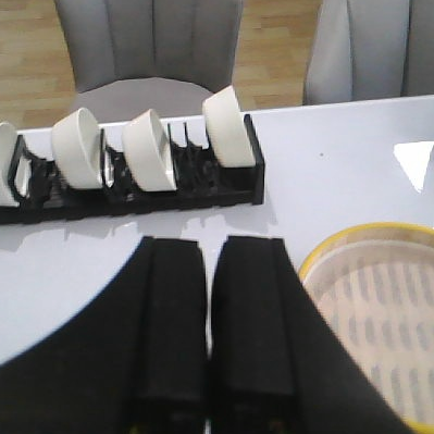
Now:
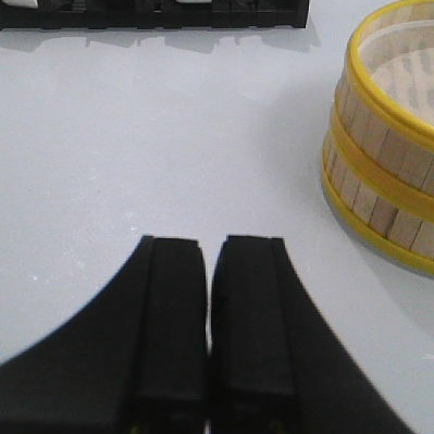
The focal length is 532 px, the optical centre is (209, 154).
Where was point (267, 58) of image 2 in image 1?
hidden
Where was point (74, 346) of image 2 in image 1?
on the gripper
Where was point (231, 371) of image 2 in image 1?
on the gripper
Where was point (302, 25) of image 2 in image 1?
[260, 202]
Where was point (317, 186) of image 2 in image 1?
hidden
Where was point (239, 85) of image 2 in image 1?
hidden
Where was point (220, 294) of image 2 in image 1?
on the gripper
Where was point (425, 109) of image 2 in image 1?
[364, 346]
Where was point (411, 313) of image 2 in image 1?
out of view
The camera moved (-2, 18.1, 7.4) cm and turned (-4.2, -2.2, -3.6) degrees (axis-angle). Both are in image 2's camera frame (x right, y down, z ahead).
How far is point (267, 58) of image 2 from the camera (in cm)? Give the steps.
Match in image 1: hidden, so can't triangulate
Estimated depth ~ 63.4 cm
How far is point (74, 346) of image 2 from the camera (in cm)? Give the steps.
Match in image 1: it moves with the camera, so can't triangulate
Estimated depth ~ 7.5 cm
